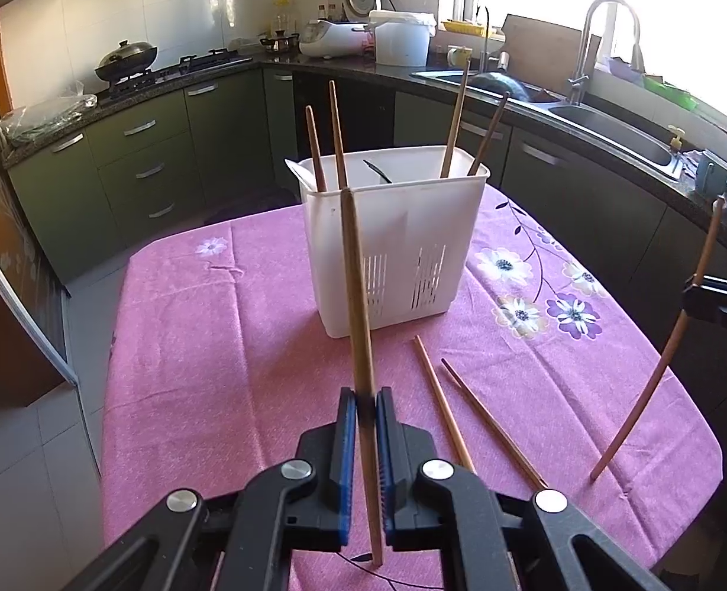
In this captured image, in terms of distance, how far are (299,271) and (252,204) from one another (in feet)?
5.26

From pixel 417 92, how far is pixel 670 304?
851mm

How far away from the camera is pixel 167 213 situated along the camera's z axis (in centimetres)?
159.1

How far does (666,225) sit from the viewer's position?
54.3cm

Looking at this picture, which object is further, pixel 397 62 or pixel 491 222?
pixel 397 62

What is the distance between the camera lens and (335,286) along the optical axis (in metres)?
0.29

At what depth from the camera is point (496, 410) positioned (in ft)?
0.95

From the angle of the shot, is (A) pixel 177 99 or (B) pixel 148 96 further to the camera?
(A) pixel 177 99

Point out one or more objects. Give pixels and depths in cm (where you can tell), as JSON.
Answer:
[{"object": "white bin", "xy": [397, 243], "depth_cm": 27.9}, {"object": "chopstick", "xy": [358, 338]}, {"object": "pink cloth", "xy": [225, 349], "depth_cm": 33.4}]

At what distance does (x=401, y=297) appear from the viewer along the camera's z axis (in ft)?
1.08

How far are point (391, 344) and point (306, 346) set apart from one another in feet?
0.27

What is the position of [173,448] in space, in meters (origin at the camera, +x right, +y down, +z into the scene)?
(-0.161, 0.127, 0.256)

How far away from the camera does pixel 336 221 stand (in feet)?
0.81

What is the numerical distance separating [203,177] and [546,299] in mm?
1695

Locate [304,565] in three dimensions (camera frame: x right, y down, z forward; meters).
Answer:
(-0.041, 0.185, 0.198)

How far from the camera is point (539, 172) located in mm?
751

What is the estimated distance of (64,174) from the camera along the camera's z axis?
1095 mm

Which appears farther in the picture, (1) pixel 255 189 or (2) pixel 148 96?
(1) pixel 255 189
